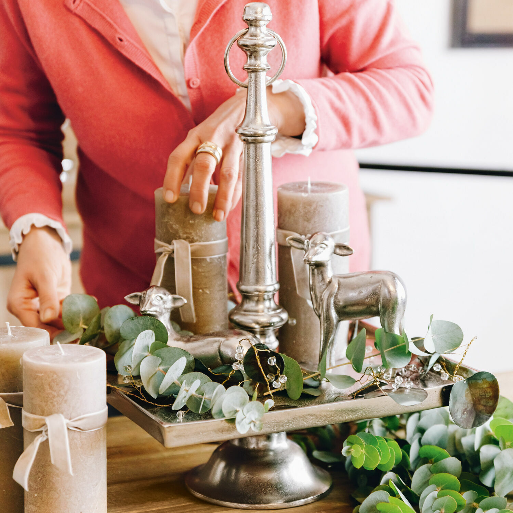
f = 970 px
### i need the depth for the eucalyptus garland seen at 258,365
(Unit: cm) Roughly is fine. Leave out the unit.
89

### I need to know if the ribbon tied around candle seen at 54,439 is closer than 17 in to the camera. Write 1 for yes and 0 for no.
0

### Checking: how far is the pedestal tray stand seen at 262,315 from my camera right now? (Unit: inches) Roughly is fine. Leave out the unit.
38

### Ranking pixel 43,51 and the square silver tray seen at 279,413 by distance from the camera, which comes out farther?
pixel 43,51

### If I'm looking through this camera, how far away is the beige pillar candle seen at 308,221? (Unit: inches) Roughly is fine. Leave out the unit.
38

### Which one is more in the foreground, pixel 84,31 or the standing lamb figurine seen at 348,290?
standing lamb figurine seen at 348,290

